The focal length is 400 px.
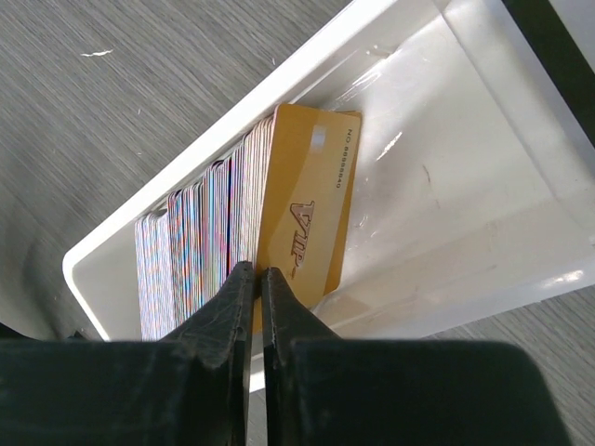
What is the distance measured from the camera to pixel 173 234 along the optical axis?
0.166 meters

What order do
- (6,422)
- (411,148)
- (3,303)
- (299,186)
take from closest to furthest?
(6,422), (299,186), (411,148), (3,303)

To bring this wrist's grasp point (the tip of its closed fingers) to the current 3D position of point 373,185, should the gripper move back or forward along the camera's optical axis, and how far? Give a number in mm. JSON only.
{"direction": "forward", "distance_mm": 36}

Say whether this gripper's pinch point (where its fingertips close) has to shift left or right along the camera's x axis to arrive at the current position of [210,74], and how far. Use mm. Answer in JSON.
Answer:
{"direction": "left", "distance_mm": 29}

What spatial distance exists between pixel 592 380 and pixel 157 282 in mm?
191

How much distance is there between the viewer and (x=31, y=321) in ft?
1.126

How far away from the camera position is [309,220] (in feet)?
0.504

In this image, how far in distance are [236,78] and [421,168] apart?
0.097 meters

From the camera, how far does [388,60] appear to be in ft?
0.544

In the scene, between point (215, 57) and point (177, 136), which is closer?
point (215, 57)

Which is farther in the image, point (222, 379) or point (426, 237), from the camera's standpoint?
point (426, 237)

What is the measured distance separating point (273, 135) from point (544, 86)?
0.328ft

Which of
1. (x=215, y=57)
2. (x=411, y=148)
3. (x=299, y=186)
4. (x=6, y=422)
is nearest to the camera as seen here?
(x=6, y=422)

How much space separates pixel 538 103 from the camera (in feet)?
0.499

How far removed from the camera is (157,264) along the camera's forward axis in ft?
0.566

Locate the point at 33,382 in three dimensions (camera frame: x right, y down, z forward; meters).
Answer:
(-0.021, 0.013, 0.031)

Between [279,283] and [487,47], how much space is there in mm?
116

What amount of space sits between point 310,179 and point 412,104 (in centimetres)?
5.6

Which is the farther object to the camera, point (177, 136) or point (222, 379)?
point (177, 136)

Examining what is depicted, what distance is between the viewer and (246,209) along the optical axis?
0.143m

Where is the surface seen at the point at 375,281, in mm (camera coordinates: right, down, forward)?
(35, 27, 189)

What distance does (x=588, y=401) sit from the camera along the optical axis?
7.16 inches

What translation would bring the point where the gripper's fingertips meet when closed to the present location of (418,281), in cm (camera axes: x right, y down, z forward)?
(6.4, 0.6, 1.8)

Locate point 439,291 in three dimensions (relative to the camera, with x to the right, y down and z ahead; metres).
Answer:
(0.051, 0.025, 0.149)

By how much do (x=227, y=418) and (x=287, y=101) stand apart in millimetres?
105

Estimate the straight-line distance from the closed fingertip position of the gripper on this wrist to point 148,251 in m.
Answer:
0.057

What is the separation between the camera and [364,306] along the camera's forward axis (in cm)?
17.5
